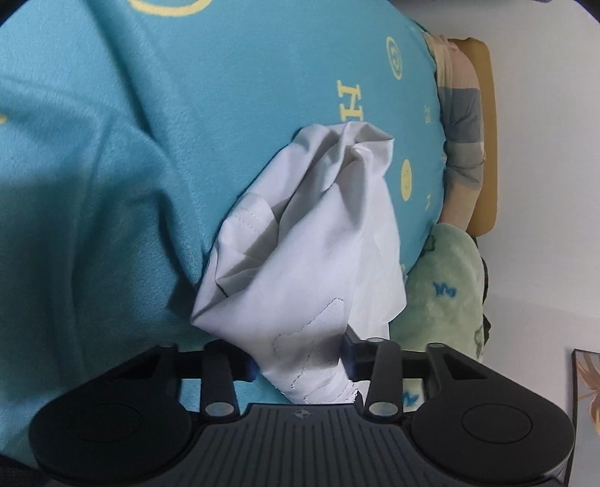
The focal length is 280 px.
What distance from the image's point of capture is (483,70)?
0.66 m

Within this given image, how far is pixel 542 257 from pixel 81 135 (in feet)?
4.94

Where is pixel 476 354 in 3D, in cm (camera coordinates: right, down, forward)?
(36.2, 19.2, 48.1)

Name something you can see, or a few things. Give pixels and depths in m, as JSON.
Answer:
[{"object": "teal bedspread", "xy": [187, 131], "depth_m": 0.114}, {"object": "striped pillow", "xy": [463, 124], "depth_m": 0.595}, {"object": "white garment", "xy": [322, 239], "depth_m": 0.134}, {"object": "green fleece blanket", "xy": [450, 284], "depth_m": 0.502}]

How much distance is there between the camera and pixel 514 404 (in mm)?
51

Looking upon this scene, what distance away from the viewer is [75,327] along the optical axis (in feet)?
0.28

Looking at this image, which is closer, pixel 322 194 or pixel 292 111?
pixel 322 194

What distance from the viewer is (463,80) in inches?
20.49

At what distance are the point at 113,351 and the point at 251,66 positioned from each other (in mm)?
173

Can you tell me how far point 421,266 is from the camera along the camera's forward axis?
0.55 metres

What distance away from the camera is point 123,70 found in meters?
0.08

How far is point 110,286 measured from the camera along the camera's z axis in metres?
0.10

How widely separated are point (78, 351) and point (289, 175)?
0.484ft

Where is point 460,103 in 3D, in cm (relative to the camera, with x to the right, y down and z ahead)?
(41.0, -41.3, 55.8)

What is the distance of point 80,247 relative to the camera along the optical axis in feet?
0.28

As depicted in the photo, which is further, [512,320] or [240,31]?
[512,320]

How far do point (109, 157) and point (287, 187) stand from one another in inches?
3.96

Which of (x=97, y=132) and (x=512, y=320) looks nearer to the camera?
(x=97, y=132)
